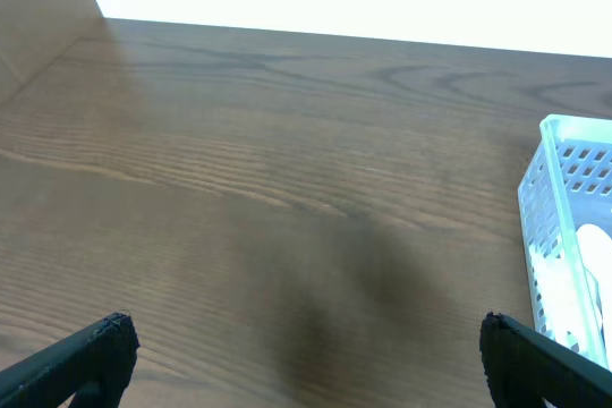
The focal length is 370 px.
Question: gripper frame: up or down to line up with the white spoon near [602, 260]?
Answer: down

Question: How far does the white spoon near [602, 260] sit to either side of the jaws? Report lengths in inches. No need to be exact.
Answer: 11 in to the right

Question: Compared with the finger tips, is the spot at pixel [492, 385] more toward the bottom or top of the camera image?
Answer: bottom

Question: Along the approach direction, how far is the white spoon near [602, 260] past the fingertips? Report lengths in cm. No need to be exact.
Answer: 21 cm

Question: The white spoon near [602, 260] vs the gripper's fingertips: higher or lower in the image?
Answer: higher

